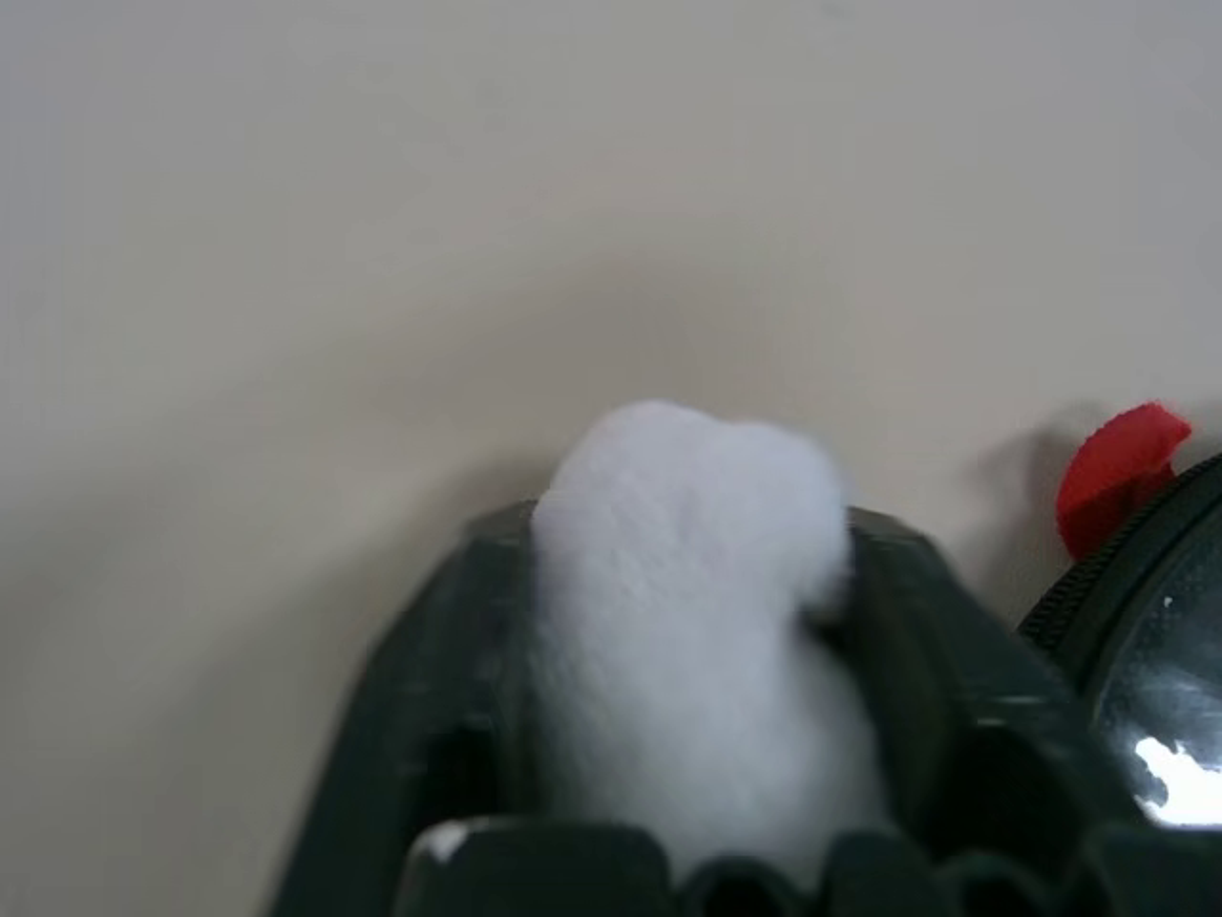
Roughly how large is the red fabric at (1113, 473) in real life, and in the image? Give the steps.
Actual size ~ 2.6 cm
Opposite edges: (1058, 525), (1176, 417)
Size in pixels = sqrt((1176 - 1058)**2 + (525 - 417)**2) = 160 px
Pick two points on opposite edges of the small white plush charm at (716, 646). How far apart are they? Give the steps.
Actual size ~ 2.9 cm
Opposite edges: (533, 661), (815, 638)
Size in pixels = sqrt((815 - 533)**2 + (661 - 638)**2) = 283 px
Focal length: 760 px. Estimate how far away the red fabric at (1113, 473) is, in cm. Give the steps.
Depth = focal length * actual size / size in pixels = 760 * 2.6 / 160 = 12.3 cm
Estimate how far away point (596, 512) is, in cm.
8.0
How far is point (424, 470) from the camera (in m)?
0.108
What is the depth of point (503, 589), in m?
0.071
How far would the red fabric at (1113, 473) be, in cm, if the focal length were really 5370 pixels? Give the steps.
Depth = focal length * actual size / size in pixels = 5370 * 2.6 / 160 = 87.3 cm
